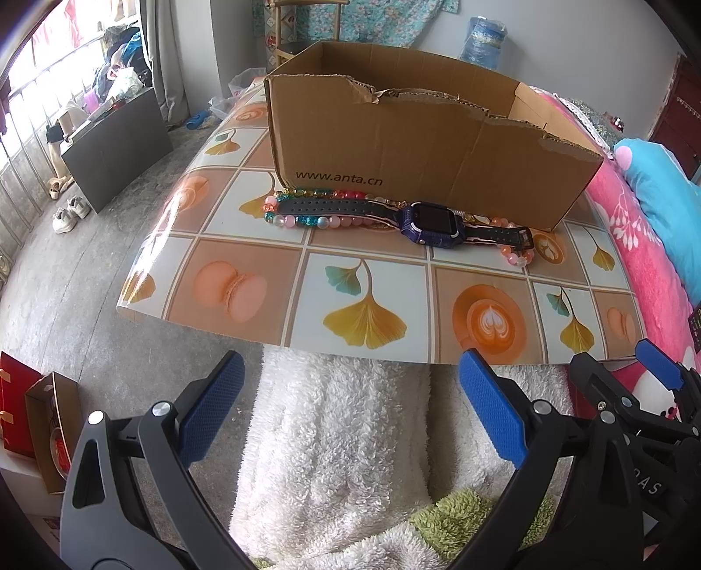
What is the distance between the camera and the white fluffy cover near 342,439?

15.1 cm.

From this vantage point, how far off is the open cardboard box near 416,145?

18.7 cm.

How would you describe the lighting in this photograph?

The scene is lit by daylight, with a very bright area at the upper left and glare on the left edge of the table covering.

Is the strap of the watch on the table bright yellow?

No, the strap is mostly black.

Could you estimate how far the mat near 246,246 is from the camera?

20.4 cm.

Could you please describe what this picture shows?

The picture shows a gripper in front of a table with a patterned covering, on which a smartwatch and strings of colourful beads lie before a cardboard box, with pink bedding to the right and a concrete floor to the left.

